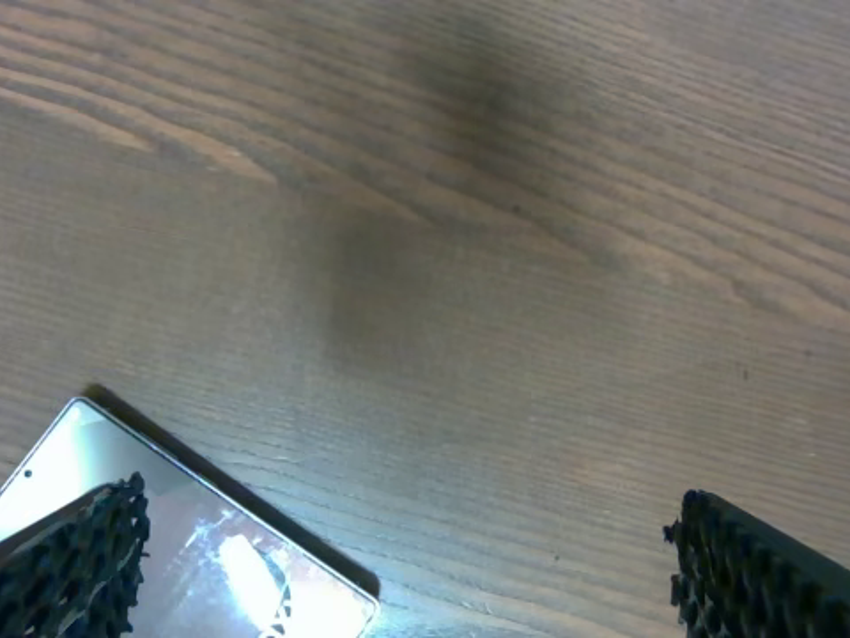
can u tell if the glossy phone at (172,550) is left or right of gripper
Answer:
left
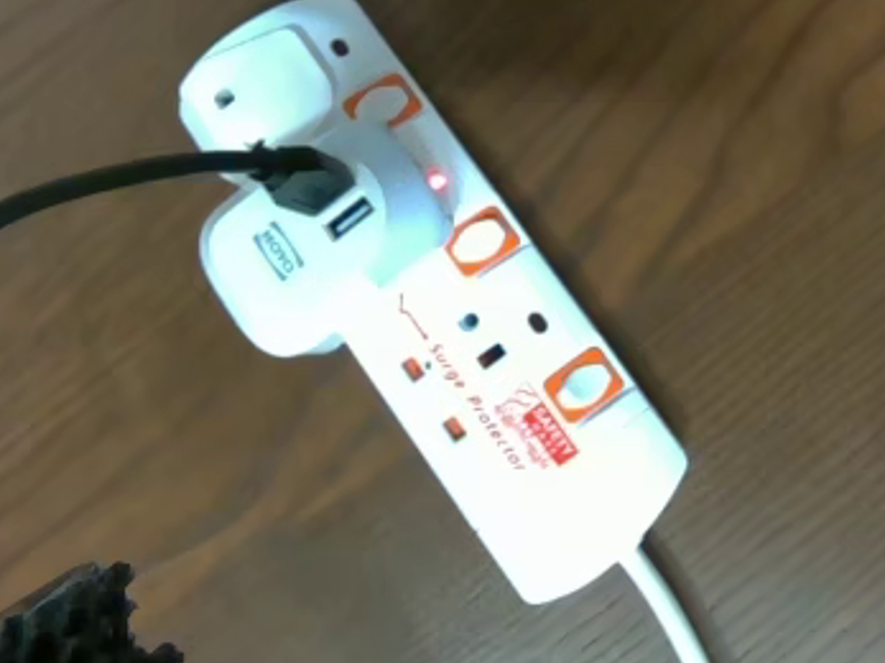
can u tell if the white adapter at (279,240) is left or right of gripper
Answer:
left
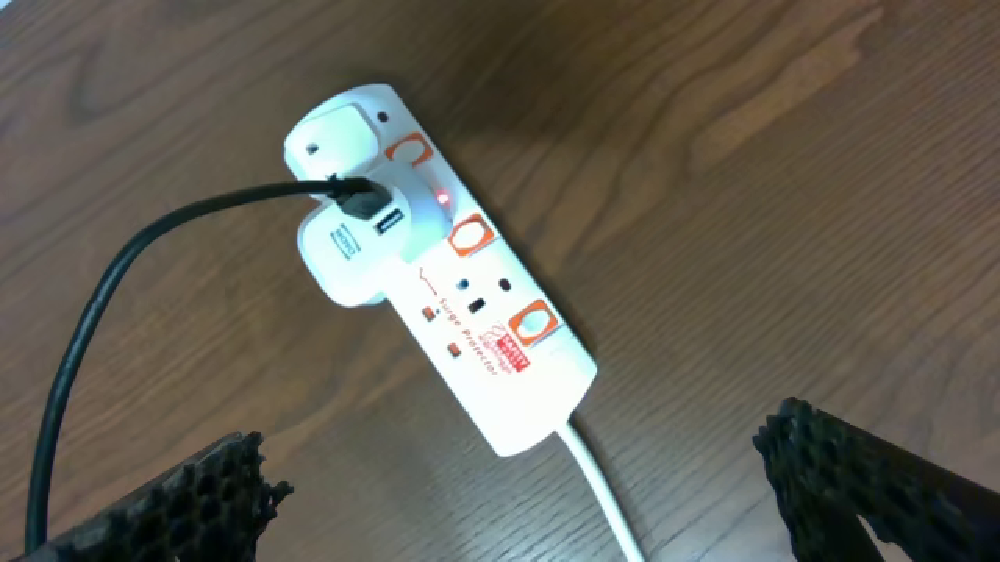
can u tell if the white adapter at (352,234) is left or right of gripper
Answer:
left
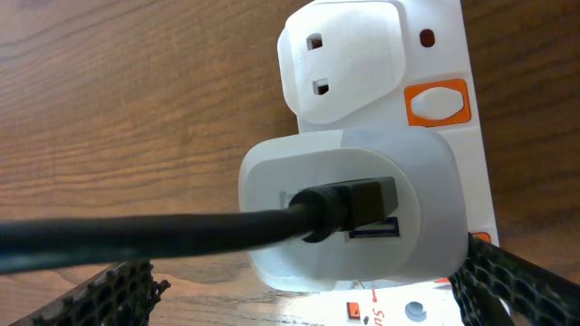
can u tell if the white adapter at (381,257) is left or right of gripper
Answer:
right
